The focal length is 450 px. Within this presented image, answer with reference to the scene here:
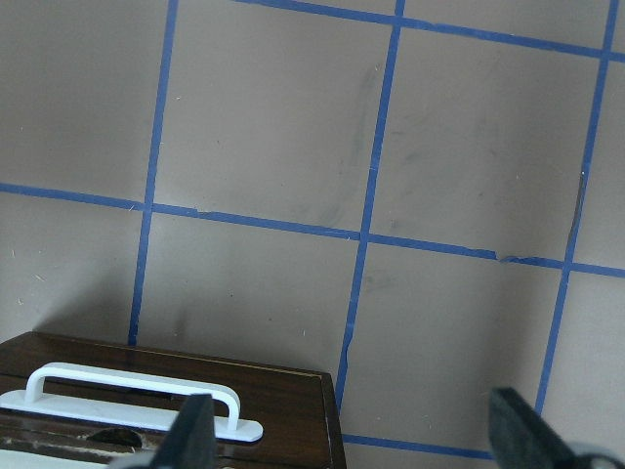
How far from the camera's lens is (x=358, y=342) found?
51.9 centimetres

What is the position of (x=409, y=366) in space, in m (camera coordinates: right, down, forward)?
(0.110, 0.150, 0.523)

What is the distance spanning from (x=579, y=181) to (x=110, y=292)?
1.775 feet

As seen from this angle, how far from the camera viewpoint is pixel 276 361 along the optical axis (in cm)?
51.8

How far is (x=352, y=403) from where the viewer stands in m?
0.525

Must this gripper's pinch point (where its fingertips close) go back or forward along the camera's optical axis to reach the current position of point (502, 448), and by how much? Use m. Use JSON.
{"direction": "back", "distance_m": 0.026}

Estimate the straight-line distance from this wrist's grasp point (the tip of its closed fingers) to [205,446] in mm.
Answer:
51

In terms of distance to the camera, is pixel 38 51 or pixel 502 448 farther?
pixel 38 51

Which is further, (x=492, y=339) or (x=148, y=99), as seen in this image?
(x=492, y=339)

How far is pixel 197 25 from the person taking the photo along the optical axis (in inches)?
19.10

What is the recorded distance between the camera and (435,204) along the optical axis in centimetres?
50.7

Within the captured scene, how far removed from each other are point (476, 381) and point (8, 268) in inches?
21.50

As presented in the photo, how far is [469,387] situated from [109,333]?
16.40 inches

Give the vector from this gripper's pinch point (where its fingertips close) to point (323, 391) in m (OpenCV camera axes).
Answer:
(-0.002, 0.102, 0.308)

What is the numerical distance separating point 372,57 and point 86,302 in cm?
41.7

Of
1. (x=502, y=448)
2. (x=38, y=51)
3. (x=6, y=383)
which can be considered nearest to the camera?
(x=502, y=448)

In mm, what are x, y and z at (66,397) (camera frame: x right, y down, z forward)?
(-200, 130, 366)

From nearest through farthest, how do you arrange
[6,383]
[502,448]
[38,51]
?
[502,448]
[6,383]
[38,51]

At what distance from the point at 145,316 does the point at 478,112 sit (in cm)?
43.4

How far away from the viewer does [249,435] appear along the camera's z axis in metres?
0.351

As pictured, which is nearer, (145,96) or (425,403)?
(145,96)

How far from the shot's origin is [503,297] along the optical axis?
51.8 centimetres

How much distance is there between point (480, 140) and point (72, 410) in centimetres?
46.8

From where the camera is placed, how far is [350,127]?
498 mm

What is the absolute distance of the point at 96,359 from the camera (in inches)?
18.08

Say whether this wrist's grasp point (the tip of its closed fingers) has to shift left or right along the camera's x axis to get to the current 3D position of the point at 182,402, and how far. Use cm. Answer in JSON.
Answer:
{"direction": "left", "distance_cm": 12.7}

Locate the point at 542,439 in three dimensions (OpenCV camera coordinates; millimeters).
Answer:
(57, 50, 112)
